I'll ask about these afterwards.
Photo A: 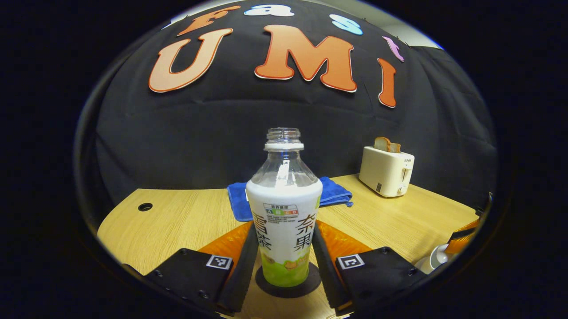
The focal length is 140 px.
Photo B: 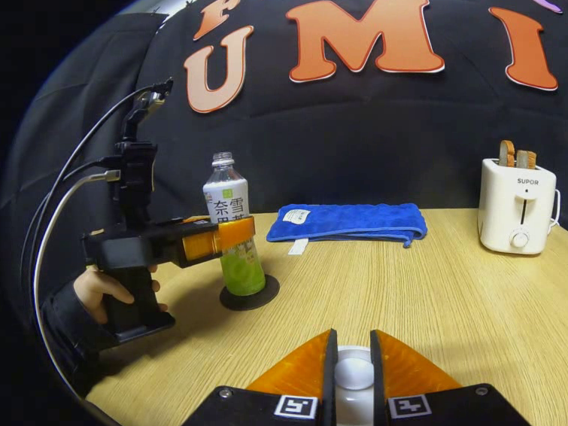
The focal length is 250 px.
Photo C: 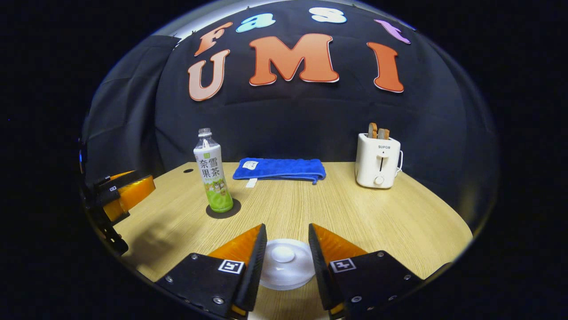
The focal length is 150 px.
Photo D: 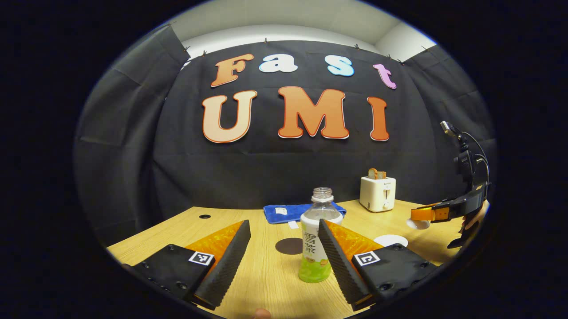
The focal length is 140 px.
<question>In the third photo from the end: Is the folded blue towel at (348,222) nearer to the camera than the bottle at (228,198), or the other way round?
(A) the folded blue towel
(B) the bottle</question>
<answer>B</answer>
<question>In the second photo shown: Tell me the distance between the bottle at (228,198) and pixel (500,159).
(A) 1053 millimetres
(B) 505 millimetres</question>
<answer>B</answer>
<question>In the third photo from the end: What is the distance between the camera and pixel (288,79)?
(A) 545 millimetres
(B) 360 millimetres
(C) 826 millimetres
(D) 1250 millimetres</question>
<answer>A</answer>
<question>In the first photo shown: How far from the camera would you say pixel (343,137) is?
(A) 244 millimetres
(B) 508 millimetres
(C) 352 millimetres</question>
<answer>B</answer>
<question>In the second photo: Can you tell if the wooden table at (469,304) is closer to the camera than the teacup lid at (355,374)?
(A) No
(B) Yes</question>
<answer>A</answer>
